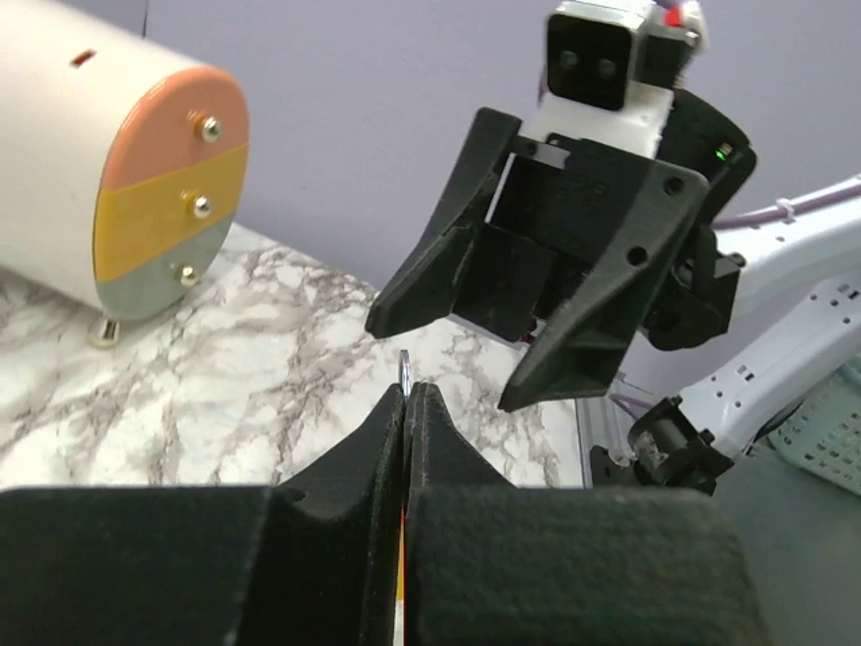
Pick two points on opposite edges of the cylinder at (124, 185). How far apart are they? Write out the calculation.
Physical span ~ 24.2 cm
Edge pixels: (124, 31), (124, 319)
Span in pixels = 319 - 31 = 288 px
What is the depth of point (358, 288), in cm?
76.4
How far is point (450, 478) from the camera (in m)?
0.081
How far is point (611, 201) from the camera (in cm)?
23.0
